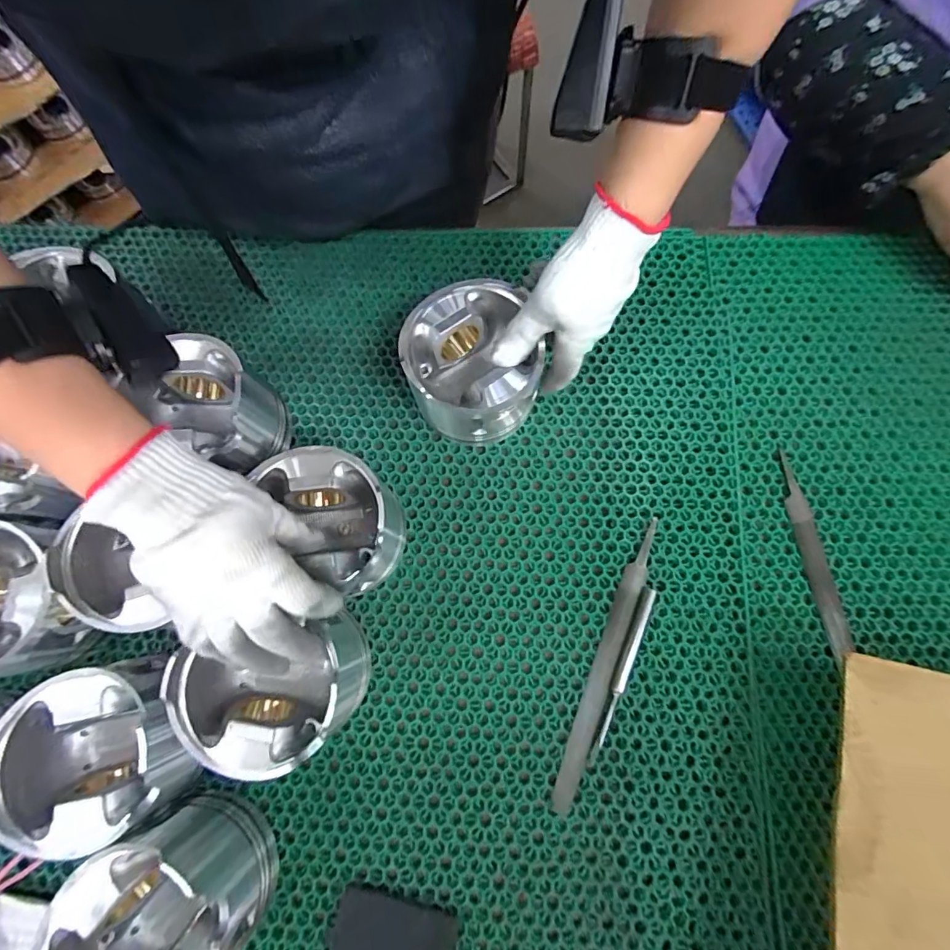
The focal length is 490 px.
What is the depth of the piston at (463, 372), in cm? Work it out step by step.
Edge pixels: (478, 278), (478, 445)
True size across the line of sight ≈ 14.3 cm
Size in pixels = 445 - 278 = 167 px
Depth = focal length × true size / size in pixels = 490 × 14.3 / 167 = 42.0 cm
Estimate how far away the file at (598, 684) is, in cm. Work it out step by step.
Edge pixels: (656, 518), (558, 815)
True size across the line of sight ≈ 25.9 cm
Size in pixels = √((656 - 558)² + (815 - 518)²) = 313 px
Depth = focal length × true size / size in pixels = 490 × 25.9 / 313 = 40.5 cm
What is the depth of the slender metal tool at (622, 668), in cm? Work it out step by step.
Edge pixels: (651, 588), (597, 749)
True size across the line of sight ≈ 13.9 cm
Size in pixels = √((651 - 597)² + (749 - 588)²) = 170 px
Depth = focal length × true size / size in pixels = 490 × 13.9 / 170 = 40.1 cm
